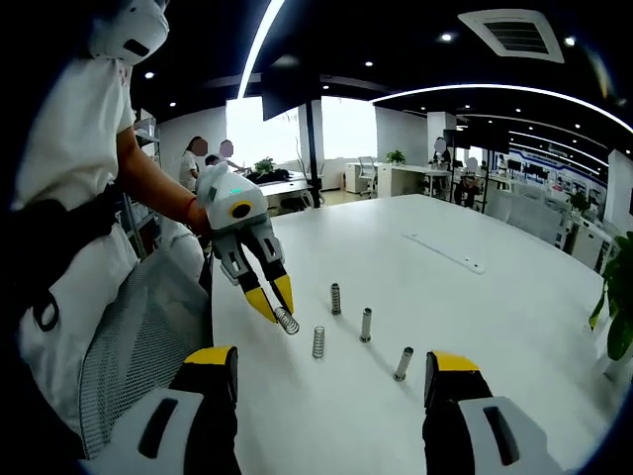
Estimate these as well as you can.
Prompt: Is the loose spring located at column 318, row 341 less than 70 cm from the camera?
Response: yes

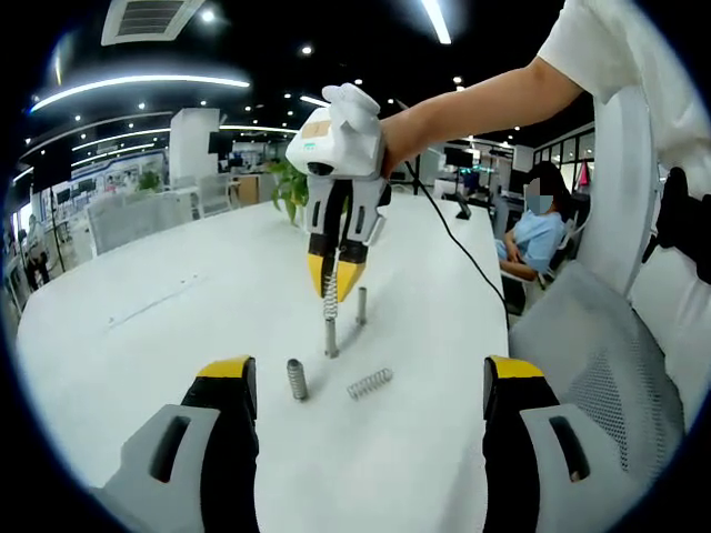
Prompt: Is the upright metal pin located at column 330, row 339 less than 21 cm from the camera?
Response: no

